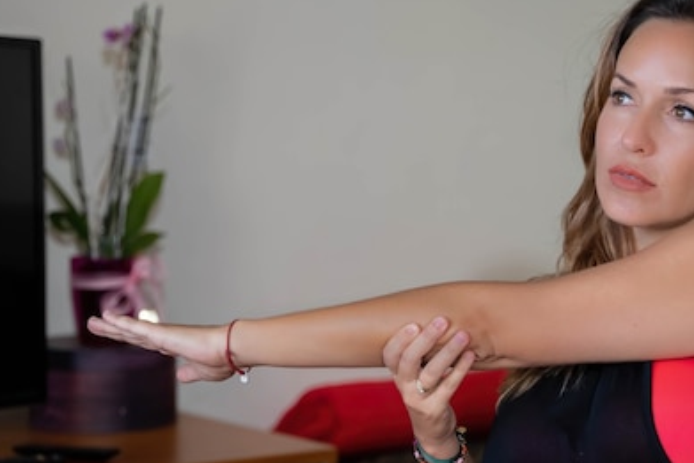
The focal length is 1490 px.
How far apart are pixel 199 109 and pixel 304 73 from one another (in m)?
0.27

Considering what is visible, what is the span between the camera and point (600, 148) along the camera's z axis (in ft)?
5.06

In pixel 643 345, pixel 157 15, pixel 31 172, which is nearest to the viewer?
pixel 643 345

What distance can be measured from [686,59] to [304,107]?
1.83 meters

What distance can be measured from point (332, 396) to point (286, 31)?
2.65 ft

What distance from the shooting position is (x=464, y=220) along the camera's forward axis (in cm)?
352

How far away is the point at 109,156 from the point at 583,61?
1.27 m

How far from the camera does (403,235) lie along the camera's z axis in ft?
11.3

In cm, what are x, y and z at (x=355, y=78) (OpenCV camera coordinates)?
(2, -34, 334)

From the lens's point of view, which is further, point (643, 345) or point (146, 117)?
point (146, 117)

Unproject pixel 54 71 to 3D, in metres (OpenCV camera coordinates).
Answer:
(-0.57, -0.31, 2.97)

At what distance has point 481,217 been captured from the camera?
11.6 feet

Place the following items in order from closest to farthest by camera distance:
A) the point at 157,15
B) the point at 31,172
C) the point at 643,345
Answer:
the point at 643,345, the point at 31,172, the point at 157,15

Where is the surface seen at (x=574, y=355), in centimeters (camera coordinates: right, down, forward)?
(22, 12, 141)

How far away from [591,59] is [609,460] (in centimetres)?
234

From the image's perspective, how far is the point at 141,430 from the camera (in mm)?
2685

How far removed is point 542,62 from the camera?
362 cm

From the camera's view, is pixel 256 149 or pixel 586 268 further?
pixel 256 149

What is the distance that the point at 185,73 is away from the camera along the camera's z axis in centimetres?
312

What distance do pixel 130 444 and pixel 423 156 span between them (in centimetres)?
116

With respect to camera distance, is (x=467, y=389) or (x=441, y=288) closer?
(x=441, y=288)

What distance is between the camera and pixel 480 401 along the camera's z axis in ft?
10.1

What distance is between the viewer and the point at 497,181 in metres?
3.57
